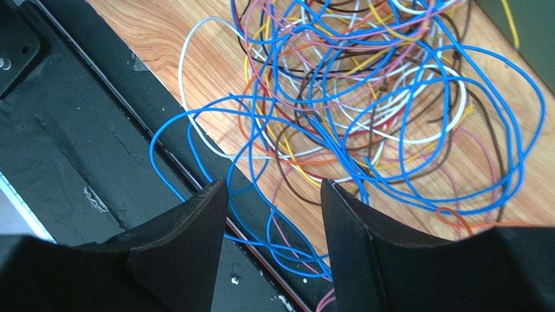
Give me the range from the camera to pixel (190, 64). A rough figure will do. 0.22 metres
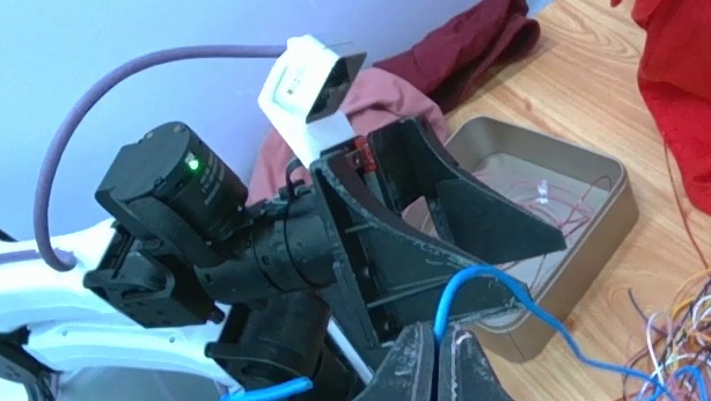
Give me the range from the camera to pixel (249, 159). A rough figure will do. 0.88 metres
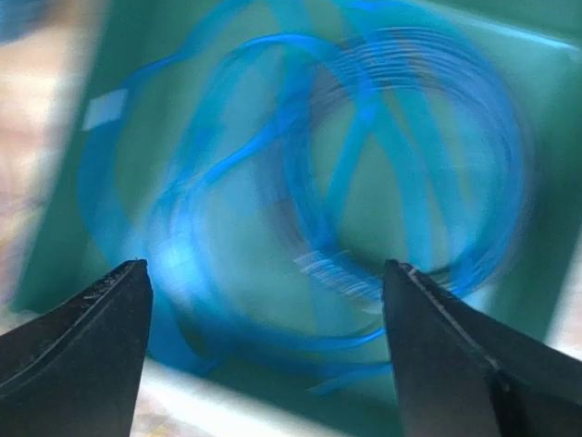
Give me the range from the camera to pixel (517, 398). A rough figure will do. 0.07 metres
